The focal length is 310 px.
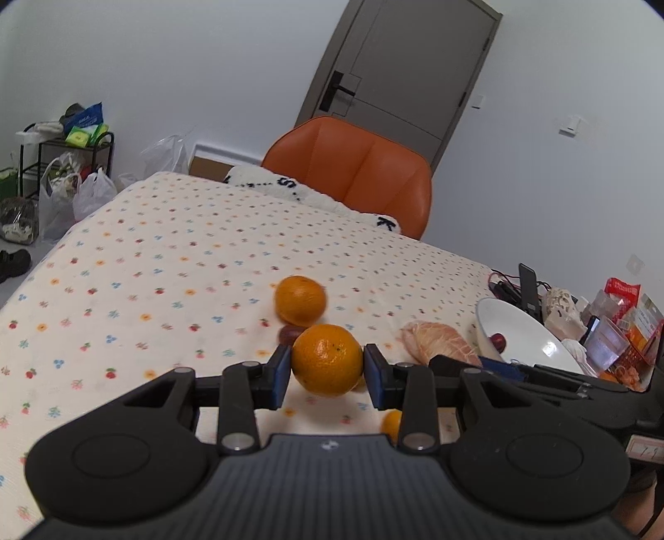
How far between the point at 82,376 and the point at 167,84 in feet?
5.65

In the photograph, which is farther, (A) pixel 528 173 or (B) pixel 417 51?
(B) pixel 417 51

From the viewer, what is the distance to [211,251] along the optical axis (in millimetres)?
297

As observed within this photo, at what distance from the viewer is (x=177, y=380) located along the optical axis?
8.7cm

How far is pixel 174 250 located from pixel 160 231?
0.123ft

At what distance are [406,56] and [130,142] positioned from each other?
1.62 m

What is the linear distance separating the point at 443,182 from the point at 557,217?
84.5 cm

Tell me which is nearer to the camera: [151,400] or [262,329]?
[151,400]

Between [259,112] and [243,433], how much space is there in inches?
67.13

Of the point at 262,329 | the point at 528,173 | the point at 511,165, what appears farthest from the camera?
the point at 511,165

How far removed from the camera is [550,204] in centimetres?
97.0

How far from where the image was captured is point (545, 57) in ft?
3.10

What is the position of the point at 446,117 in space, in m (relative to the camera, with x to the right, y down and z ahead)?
(0.708, -0.973, 1.600)

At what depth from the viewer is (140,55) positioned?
1.10 metres

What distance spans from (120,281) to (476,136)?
1765mm

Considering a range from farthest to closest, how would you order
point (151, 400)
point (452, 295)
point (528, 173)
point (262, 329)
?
point (528, 173) → point (452, 295) → point (262, 329) → point (151, 400)

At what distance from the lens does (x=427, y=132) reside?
1642 mm

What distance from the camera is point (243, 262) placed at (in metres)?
0.30

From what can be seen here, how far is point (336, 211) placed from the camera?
775mm

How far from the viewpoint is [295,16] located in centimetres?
117.5

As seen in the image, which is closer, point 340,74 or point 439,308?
point 439,308

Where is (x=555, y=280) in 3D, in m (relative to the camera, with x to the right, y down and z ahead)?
(0.828, 0.010, 0.913)

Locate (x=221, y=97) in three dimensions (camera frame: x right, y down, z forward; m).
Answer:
(-0.573, -0.954, 1.367)
